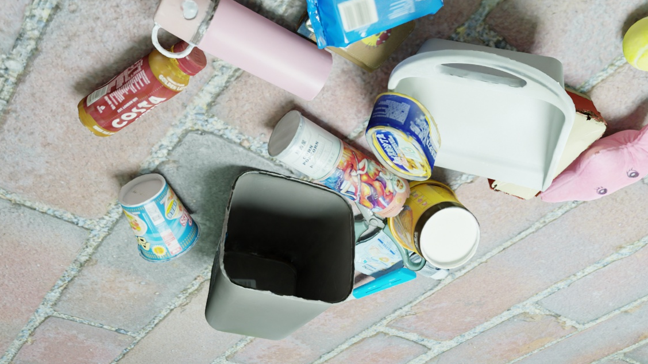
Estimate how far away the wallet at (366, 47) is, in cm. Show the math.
Edge pixels: (297, 27), (407, 36)
Actual size parallel to the image plane ≈ 13.0 cm
Size in the image = √((407 − 297)² + (36 − 27)²) = 110 px
Focal length ≈ 530 px
Depth = focal length × actual size / size in the image = 530 × 13.0 / 110 = 62.6 cm
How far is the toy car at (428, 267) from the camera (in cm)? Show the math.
Edge pixels: (409, 254), (448, 274)
Actual size parallel to the image plane ≈ 8.1 cm
Size in the image = √((448 − 409)² + (274 − 254)²) = 44 px
Depth = focal length × actual size / size in the image = 530 × 8.1 / 44 = 97.6 cm
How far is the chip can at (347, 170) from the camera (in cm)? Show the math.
Edge pixels: (274, 128), (402, 209)
Actual size parallel to the image plane ≈ 21.7 cm
Size in the image = √((402 − 274)² + (209 − 128)²) = 151 px
Depth = focal length × actual size / size in the image = 530 × 21.7 / 151 = 76.2 cm
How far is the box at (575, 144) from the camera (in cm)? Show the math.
Edge pixels: (588, 96), (506, 193)
Actual size parallel to the image plane ≈ 18.0 cm
Size in the image = √((588 − 506)² + (193 − 96)²) = 127 px
Depth = focal length × actual size / size in the image = 530 × 18.0 / 127 = 75.1 cm
